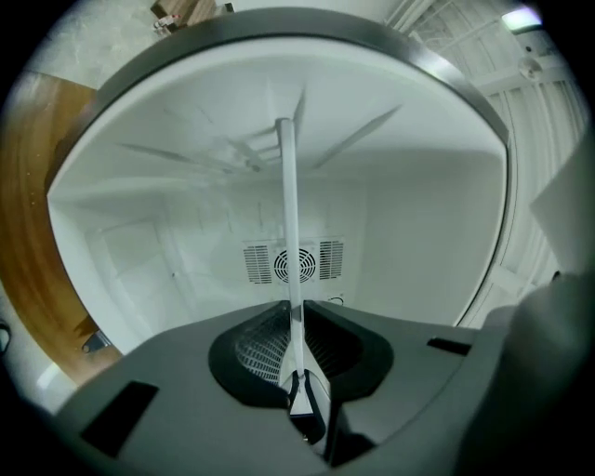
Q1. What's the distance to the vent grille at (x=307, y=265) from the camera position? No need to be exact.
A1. Around 0.26 m.

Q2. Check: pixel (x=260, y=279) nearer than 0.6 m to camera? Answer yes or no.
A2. Yes.

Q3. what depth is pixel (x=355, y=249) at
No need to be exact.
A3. Around 0.26 m.

